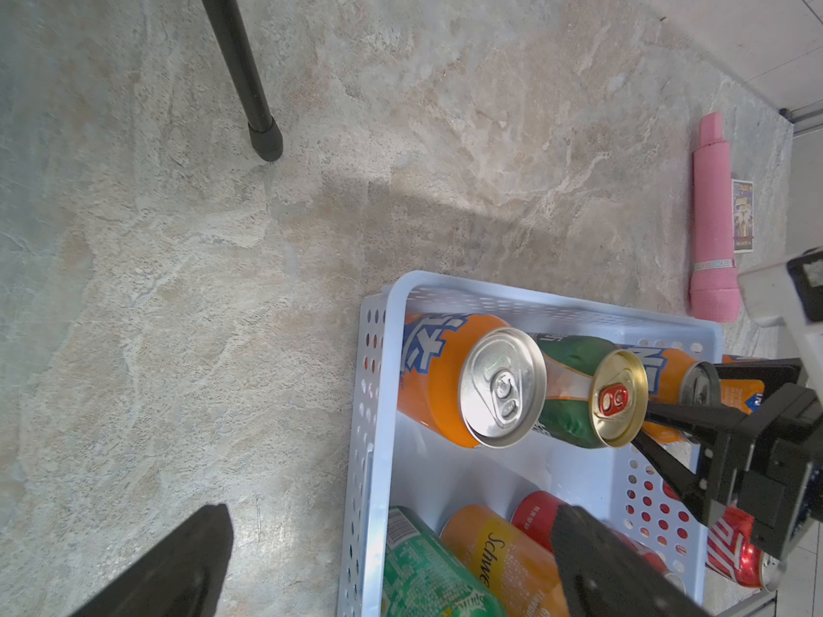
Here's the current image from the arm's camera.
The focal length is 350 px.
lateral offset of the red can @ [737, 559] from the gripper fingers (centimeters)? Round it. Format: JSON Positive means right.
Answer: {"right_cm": 31}
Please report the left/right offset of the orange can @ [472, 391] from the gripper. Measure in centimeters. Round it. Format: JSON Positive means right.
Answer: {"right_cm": 4}
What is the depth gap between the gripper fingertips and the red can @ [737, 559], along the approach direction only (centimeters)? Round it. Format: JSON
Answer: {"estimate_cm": 13}
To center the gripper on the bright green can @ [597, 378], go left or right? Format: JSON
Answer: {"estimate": "right"}
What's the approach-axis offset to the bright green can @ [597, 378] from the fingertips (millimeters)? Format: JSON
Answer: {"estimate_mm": 97}
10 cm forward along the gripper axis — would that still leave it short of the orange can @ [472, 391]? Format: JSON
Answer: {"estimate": false}
